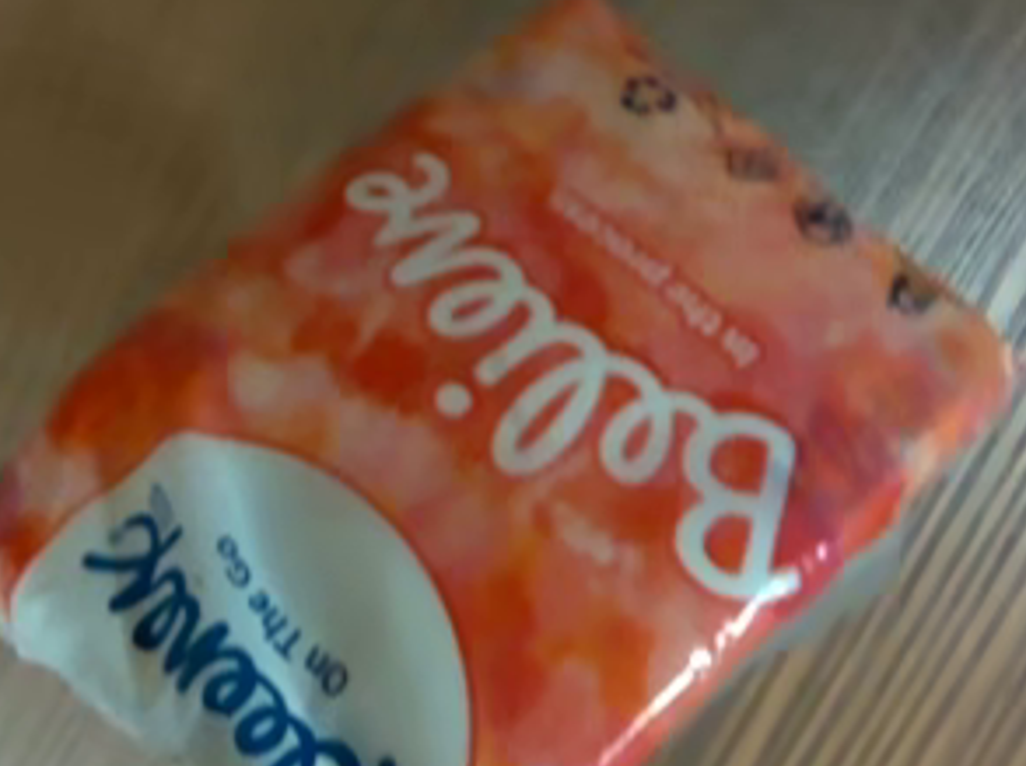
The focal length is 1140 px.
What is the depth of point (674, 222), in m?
0.09
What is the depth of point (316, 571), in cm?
7.6
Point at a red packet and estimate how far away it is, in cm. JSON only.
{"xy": [407, 522], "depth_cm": 7.8}
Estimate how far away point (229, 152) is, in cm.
16.2
